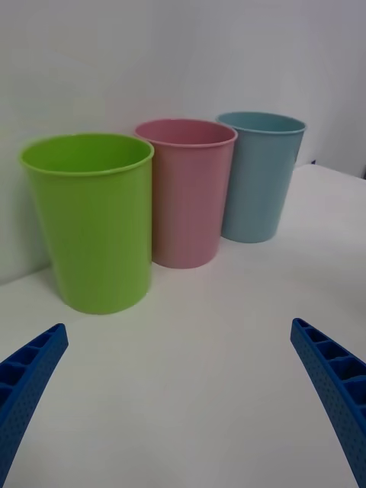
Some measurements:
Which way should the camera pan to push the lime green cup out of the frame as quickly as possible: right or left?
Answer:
right
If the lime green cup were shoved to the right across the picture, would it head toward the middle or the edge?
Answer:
the middle
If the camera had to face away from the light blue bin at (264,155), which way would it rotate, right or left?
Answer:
left
